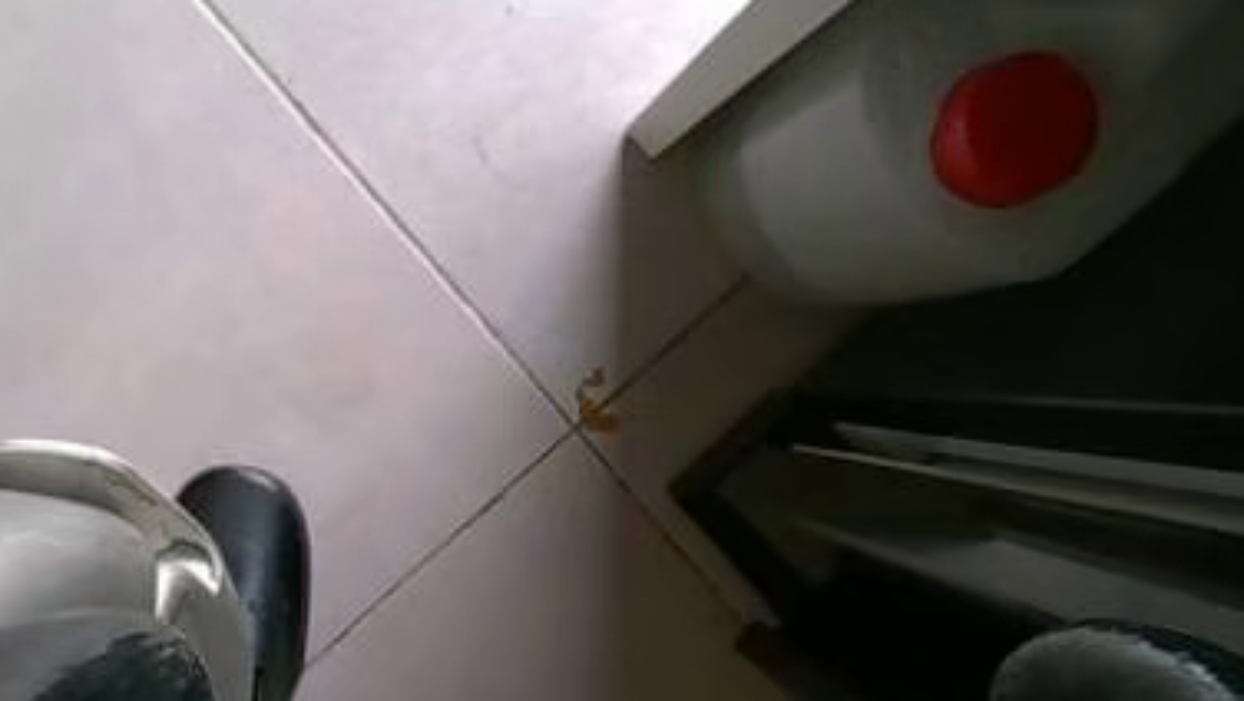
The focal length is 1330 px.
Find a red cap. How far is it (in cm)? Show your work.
Pixel: (1070, 97)
Endpoints: (931, 130), (1096, 130)
Apparent size = 1096 - 931 = 165 px
Physical size ≈ 4.7 cm
Depth = focal length * physical size / apparent size = 1330 * 4.7 / 165 = 37.9 cm
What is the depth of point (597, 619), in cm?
64.5
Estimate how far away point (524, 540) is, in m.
0.637
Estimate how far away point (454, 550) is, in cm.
63.5
